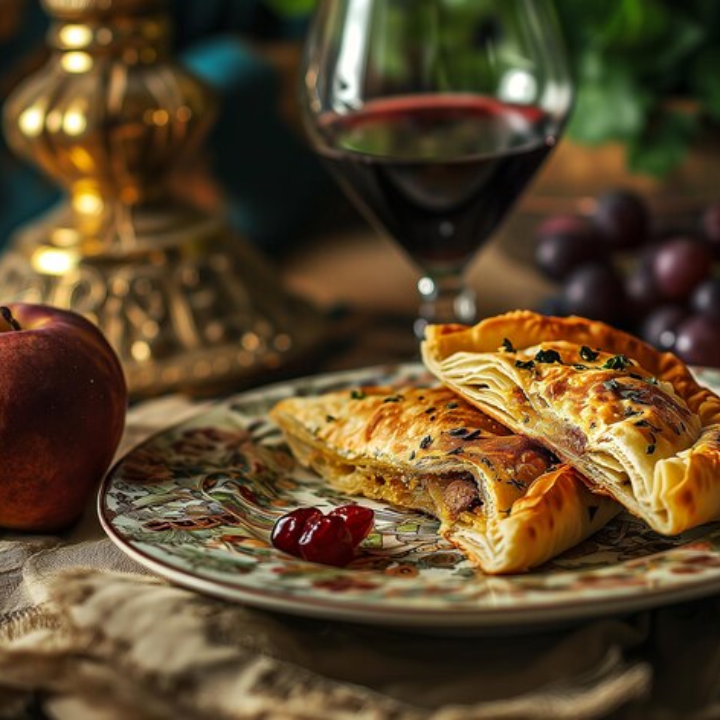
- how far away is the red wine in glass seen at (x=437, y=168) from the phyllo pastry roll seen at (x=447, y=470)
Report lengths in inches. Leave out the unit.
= 6.2
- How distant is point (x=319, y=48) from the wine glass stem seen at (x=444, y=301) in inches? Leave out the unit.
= 4.2
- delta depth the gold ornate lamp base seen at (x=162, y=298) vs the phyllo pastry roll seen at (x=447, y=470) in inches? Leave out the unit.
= 8.9
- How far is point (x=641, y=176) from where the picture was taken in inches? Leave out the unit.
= 36.2
